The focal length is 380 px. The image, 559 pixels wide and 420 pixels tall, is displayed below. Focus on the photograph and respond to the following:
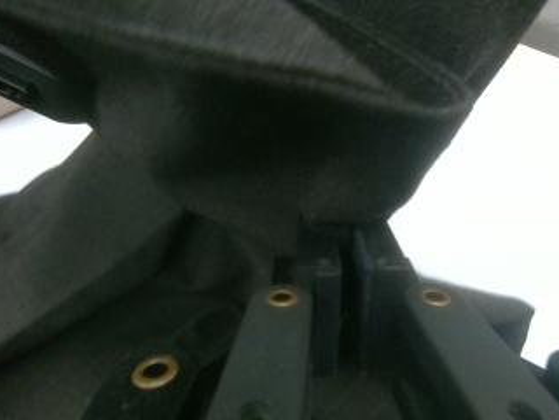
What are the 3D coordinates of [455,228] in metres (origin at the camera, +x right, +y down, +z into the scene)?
(0.124, 0.013, 0.261)

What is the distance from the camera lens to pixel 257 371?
5.4cm

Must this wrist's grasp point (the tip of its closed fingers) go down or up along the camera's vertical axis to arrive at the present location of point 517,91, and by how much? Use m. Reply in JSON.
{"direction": "up", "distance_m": 0.120}

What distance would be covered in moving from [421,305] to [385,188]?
31 mm

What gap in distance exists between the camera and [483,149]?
0.31 m

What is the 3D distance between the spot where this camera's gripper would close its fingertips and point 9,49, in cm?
12.4

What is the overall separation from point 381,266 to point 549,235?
0.808ft

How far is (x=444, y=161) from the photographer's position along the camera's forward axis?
0.981 ft

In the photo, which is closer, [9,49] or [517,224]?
[9,49]

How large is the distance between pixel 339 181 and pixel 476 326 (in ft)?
0.14

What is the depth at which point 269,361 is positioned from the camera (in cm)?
5.6

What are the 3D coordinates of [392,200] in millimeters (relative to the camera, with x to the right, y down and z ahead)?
(27, -2, 90)

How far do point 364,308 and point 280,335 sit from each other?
0.02m

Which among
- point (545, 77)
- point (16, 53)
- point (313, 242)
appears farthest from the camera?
point (545, 77)

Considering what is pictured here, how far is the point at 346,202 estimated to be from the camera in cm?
9.2

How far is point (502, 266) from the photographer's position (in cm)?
24.1

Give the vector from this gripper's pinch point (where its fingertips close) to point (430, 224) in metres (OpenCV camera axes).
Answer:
(0.092, 0.004, 0.152)

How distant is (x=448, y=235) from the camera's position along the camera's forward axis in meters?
0.26

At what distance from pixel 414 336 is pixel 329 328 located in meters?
0.02

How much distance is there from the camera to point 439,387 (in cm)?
5.4

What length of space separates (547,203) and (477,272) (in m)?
0.09

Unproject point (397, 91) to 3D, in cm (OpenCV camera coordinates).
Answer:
(2.3, -2.3, 7.1)

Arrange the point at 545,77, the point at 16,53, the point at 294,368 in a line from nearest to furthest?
1. the point at 294,368
2. the point at 16,53
3. the point at 545,77

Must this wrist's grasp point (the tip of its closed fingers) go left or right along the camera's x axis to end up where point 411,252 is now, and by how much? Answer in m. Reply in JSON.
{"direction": "right", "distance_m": 0.073}

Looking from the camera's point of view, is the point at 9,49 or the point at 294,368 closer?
the point at 294,368

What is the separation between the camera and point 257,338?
0.199 ft

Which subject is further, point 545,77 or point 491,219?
point 545,77
